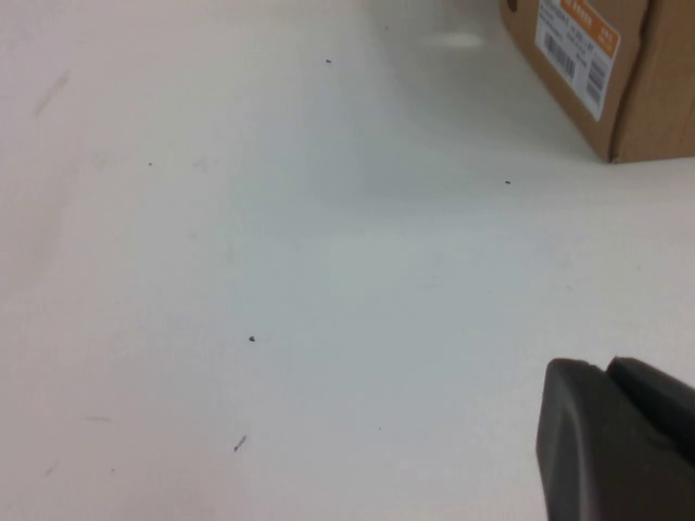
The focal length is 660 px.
In camera coordinates, the orange-and-white label @ column 608, row 65 has a depth of 35 centimetres.
Between the point at column 293, row 469 and the point at column 681, row 119, the lens is nearest to the point at column 293, row 469.
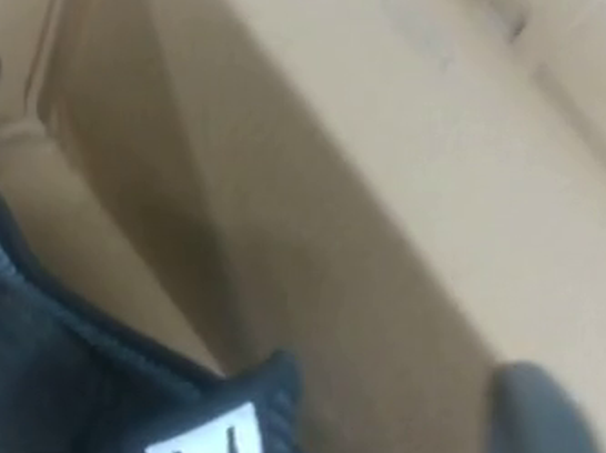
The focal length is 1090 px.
In camera coordinates, the point at column 228, row 70 has a depth of 28 centimetres.
Between the point at column 424, row 204 and the point at column 162, row 197, the lens is nearest to the point at column 424, row 204.
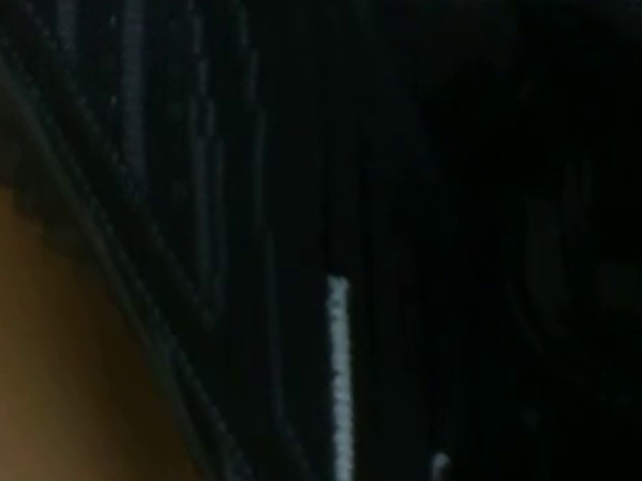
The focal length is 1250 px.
In camera coordinates, the point at column 65, row 302 has a depth of 24 centimetres.
